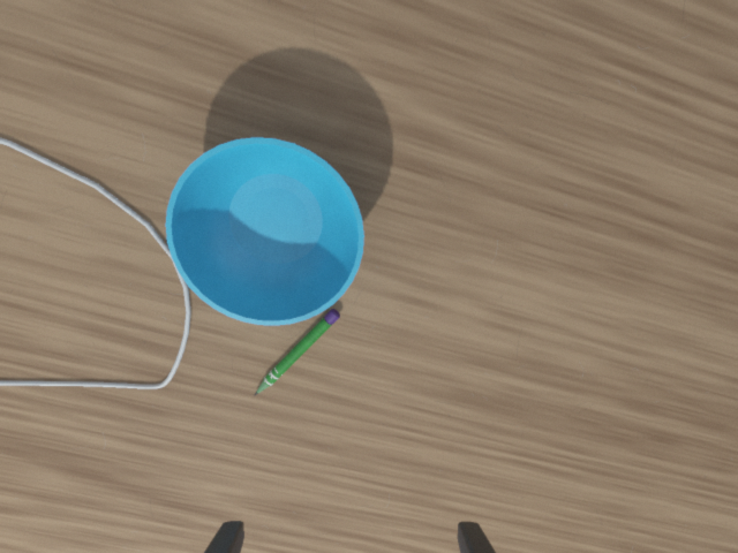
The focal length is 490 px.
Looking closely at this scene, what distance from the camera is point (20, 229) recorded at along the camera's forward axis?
0.985 feet

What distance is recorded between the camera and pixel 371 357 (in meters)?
0.343

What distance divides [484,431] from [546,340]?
8.7 cm

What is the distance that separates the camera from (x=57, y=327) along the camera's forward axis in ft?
1.071

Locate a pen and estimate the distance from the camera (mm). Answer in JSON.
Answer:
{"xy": [299, 349], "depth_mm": 330}

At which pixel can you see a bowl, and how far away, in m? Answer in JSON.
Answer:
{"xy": [264, 230], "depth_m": 0.301}

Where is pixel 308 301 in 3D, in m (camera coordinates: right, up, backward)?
(-0.036, -0.015, -0.292)

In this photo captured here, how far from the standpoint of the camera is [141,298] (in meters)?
0.320

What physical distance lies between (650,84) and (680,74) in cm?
1.7

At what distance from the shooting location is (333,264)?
0.968 feet

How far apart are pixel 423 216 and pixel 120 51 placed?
19.4 cm

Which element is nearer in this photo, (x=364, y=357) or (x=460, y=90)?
(x=460, y=90)

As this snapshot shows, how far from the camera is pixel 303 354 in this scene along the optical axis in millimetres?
340

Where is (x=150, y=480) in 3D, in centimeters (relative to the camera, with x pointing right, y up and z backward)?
(-17.0, -16.0, -37.9)

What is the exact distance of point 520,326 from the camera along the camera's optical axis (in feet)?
1.104

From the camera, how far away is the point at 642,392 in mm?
361

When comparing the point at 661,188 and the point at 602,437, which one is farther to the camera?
the point at 602,437

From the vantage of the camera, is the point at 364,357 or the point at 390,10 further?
the point at 364,357

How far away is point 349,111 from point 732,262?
0.270m
